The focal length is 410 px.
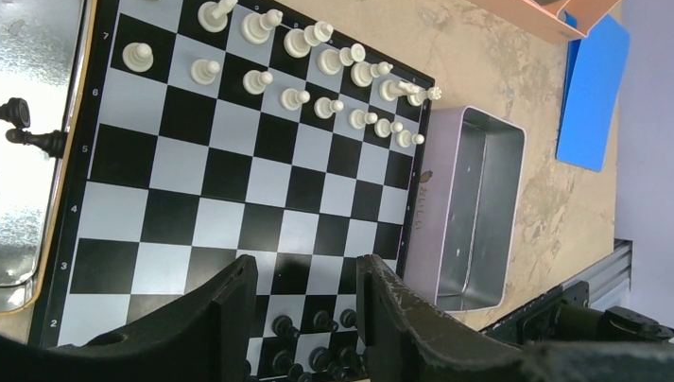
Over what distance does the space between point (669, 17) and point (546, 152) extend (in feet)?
1.194

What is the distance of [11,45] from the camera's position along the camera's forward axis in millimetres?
207

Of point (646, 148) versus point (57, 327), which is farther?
point (646, 148)

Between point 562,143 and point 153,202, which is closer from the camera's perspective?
point 153,202

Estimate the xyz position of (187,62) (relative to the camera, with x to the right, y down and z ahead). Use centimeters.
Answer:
(-9.2, -7.9, 24.8)

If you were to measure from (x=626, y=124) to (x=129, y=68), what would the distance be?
2.703 ft

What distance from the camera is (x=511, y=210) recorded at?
17.03 inches

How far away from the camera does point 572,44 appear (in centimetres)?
57.0

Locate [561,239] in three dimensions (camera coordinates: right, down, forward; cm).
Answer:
(33.4, 7.3, 60.5)

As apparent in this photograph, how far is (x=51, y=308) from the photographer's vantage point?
215mm

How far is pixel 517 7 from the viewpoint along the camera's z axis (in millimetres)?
441

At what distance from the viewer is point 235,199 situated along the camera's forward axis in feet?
0.899

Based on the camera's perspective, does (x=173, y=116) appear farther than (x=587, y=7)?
No

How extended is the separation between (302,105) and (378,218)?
12.0 cm

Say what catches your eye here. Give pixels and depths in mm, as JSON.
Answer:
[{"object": "shiny tray", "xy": [2, 40], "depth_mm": 205}]

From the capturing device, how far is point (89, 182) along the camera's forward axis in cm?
22.2

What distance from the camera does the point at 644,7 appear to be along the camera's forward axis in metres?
0.692

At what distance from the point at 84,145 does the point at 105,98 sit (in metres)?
0.028
